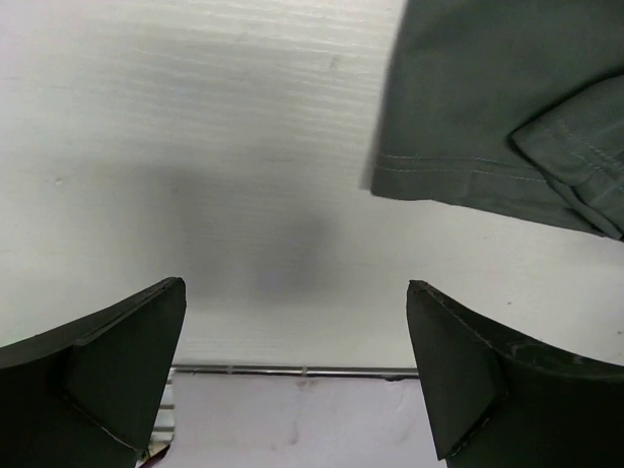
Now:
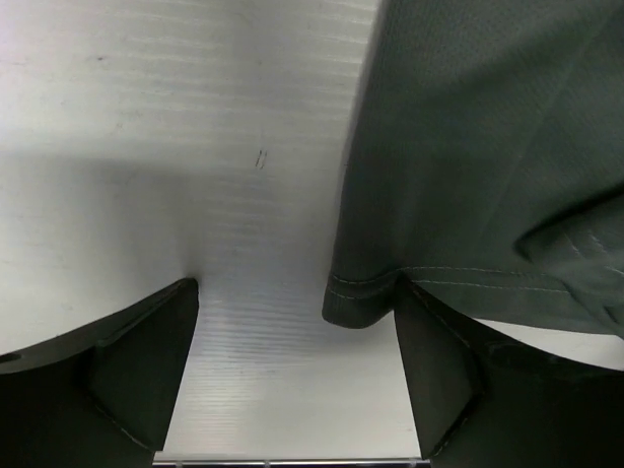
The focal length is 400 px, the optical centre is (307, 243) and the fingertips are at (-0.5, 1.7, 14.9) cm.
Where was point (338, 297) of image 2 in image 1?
[386, 171]
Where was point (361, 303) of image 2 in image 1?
[407, 176]
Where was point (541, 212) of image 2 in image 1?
[524, 111]
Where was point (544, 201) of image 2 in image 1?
[525, 102]
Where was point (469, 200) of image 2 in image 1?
[473, 100]
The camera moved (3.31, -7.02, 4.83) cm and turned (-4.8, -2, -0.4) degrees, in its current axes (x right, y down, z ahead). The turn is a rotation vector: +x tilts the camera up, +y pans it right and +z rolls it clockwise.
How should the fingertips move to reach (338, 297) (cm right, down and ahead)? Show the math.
Same point in image 1: (386, 171)
Lens distortion: small
With the camera's turn undone = (386, 171) rotated by (4.8, 2, 0.4) degrees = (403, 136)
Parallax in y = 136 − 297 = -161 px
Pixels from centre = 136 − 243 = -107 px
Depth = (focal length × move down − pixels from centre × move ahead) / parallax = (400 × (-7.02) − (-107) × 4.83) / (-161) = (-2808 − (-516.81)) / (-161) = -2291.19 / (-161) = 14.2 cm
Right of the camera = (x − centre x) × depth / focal length = (338 − 307) × 14.2 / 400 = 1.1 cm
Down from the camera = (y − centre y) × depth / focal length = (297 − 243) × 14.2 / 400 = 1.9 cm
Offset = (right, down, depth) − fingertips = (1.1, 1.9, 14.2) − (-0.5, 1.7, 14.9) = (1.6, 0.2, -0.7) cm
Between the fingers? yes
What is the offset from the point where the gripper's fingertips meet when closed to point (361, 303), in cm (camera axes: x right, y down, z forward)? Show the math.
Same point in image 1: (407, 176)
Lens distortion: small
With the camera's turn undone = (407, 176) rotated by (4.8, 2, 0.4) degrees = (425, 141)
Parallax in y = 141 − 303 = -162 px
Pixels from centre = 141 − 243 = -102 px
Depth = (focal length × move down − pixels from centre × move ahead) / parallax = (400 × (-7.02) − (-102) × 4.83) / (-162) = (-2808 − (-492.66)) / (-162) = -2315.34 / (-162) = 14.3 cm
Right of the camera = (x − centre x) × depth / focal length = (361 − 307) × 14.3 / 400 = 1.9 cm
Down from the camera = (y − centre y) × depth / focal length = (303 − 243) × 14.3 / 400 = 2.1 cm
Offset = (right, down, depth) − fingertips = (1.9, 2.1, 14.3) − (-0.5, 1.7, 14.9) = (2.4, 0.4, -0.6) cm
Between the fingers? maybe
